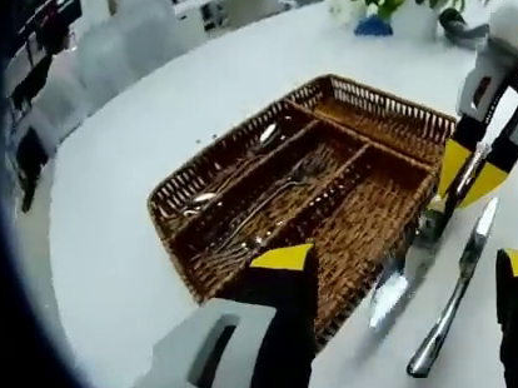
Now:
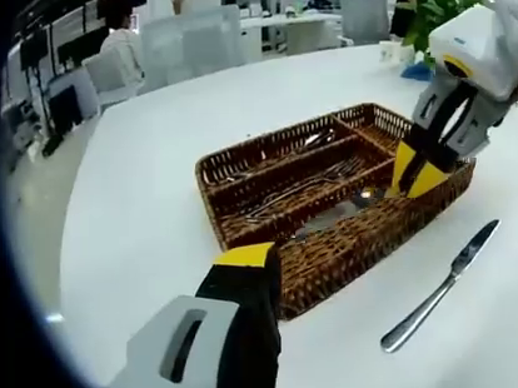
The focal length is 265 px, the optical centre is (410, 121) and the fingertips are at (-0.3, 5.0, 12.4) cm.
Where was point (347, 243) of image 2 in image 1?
[340, 264]
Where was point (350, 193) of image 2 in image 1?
[328, 199]
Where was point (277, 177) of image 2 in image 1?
[241, 191]
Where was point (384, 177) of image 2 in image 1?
[364, 167]
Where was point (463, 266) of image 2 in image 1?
[473, 262]
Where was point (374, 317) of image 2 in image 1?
[390, 345]
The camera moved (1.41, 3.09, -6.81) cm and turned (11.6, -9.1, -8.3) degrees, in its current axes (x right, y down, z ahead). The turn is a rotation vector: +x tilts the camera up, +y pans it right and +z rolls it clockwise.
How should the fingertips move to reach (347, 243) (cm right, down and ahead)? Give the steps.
In image 1: (340, 264)
Lens distortion: large, but it has little effect on this depth
Corrected for the turn = (340, 264) rotated by (-11.6, 9.1, 8.3) degrees = (351, 325)
Disparity in y = 325 - 243 = 82 px
Pixels from centre = 325 - 121 = 204 px
Depth = (focal length × move down - pixels from centre × move ahead) / disparity = (265 × 3.09 - 204 × (-6.81)) / 82 = (818.85 - (-1389.24)) / 82 = 2208.09 / 82 = 26.9 cm
Right of the camera ≈ -7.1 cm
Down from the camera ≈ 13.6 cm
From the fingertips = (right, down, depth) - fingertips = (-7.1, 13.6, 26.9) - (-0.3, 5.0, 12.4) = (-6.8, 8.6, 14.5) cm
Between the fingers? no
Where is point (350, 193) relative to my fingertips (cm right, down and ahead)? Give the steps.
In image 1: (328, 199)
Lens distortion: small
Corrected for the turn = (328, 199) rotated by (-11.6, 9.1, 8.3) degrees = (353, 247)
Disparity in y = 247 - 193 = 54 px
Pixels from centre = 247 - 121 = 126 px
Depth = (focal length × move down - pixels from centre × move ahead) / disparity = (265 × 3.09 - 126 × (-6.81)) / 54 = (818.85 - (-858.06)) / 54 = 1676.91 / 54 = 31.1 cm
Right of the camera ≈ -7.3 cm
Down from the camera ≈ 8.8 cm
From the fingertips = (right, down, depth) - fingertips = (-7.3, 8.8, 31.1) - (-0.3, 5.0, 12.4) = (-7.0, 3.8, 18.7) cm
Between the fingers? no
